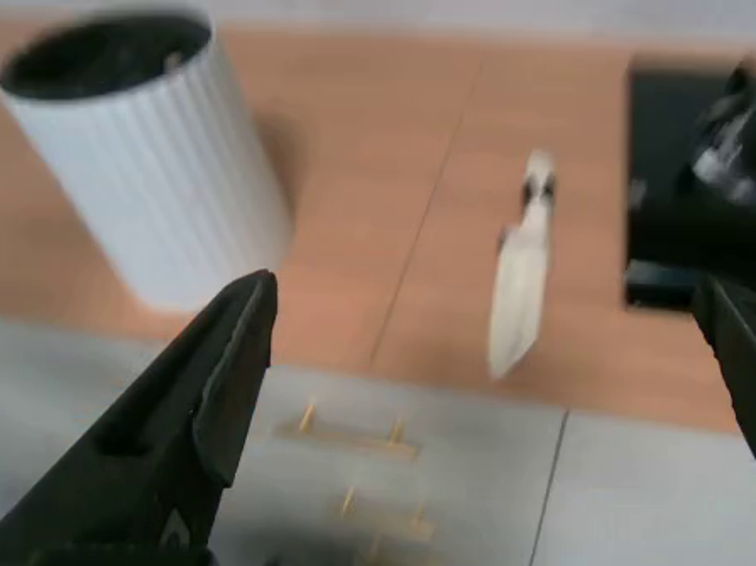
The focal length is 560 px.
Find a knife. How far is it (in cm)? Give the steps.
Position in the image: (525, 239)
Edges: (497, 262), (546, 268)
Size in the image = sqrt((546 - 497)^2 + (268 - 262)^2) = 49 px
Actual size ≈ 4.5 cm
Depth = focal length * actual size / size in the image = 560 * 4.5 / 49 = 51.4 cm
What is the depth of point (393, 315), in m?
0.496
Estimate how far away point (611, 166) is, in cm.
61.9
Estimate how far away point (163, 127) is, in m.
0.364
